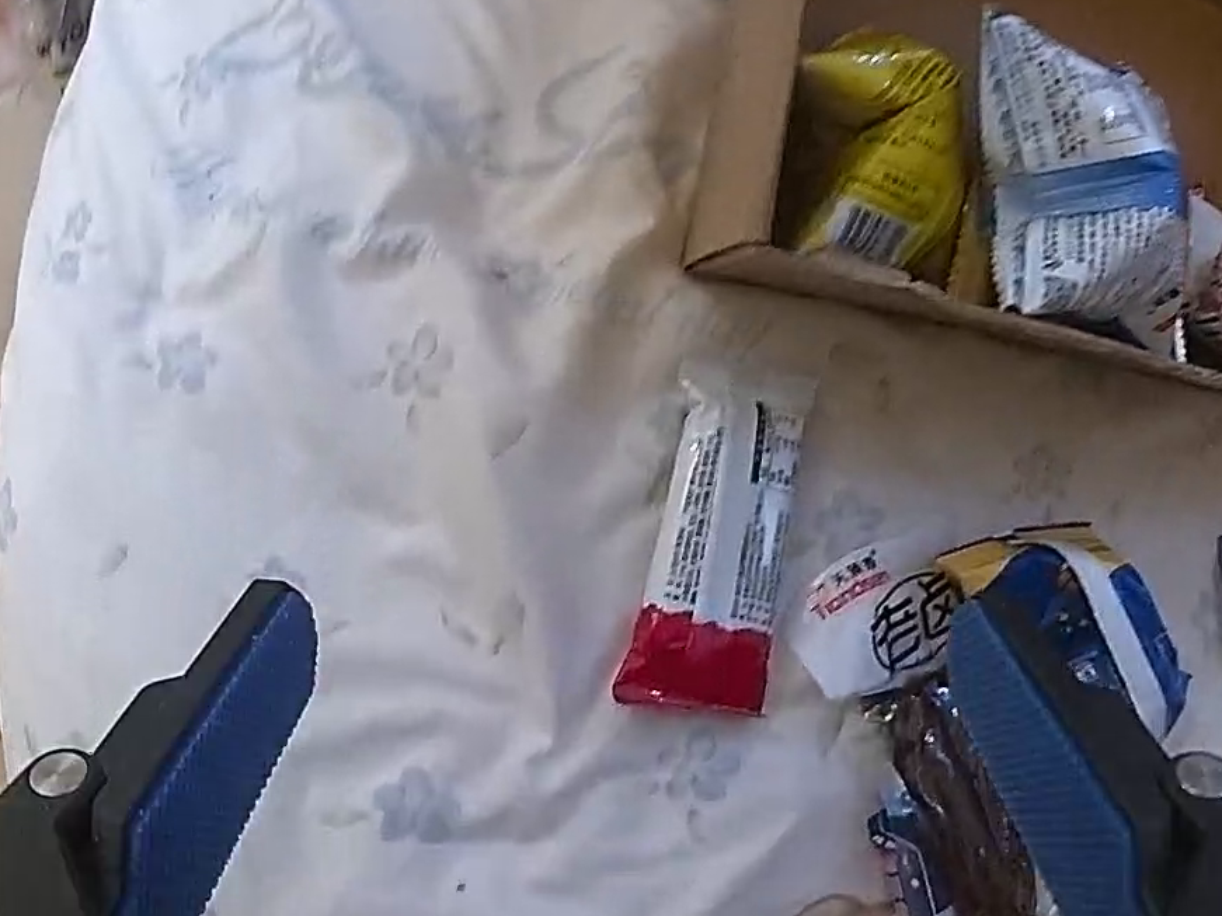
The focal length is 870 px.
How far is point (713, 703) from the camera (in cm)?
21.4
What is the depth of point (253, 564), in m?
0.217
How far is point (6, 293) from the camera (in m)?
0.700
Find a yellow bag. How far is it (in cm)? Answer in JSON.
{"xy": [884, 146], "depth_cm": 22.0}
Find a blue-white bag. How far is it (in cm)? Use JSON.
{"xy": [1088, 174], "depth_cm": 21.0}
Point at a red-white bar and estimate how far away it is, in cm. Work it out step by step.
Position in the image: (720, 539)
Edge pixels: (661, 531), (781, 550)
Apparent size = √((781 - 661)² + (550 - 531)²) = 121 px
Real size ≈ 3.4 cm
Depth = focal length × real size / apparent size = 870 × 3.4 / 121 = 24.4 cm
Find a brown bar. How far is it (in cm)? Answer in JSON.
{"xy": [967, 805], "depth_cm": 20.5}
